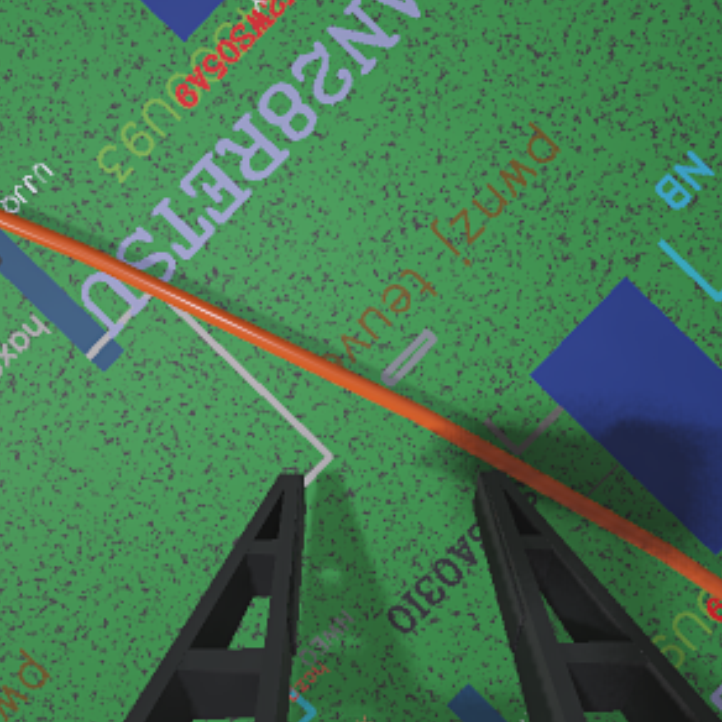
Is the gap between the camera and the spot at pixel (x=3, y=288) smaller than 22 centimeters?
Yes
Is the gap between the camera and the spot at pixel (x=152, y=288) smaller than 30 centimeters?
Yes
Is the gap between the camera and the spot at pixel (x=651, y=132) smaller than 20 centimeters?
Yes
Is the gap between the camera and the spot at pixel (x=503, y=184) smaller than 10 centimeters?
No
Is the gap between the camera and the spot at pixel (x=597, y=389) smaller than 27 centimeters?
Yes
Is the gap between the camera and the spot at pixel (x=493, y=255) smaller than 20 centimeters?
Yes
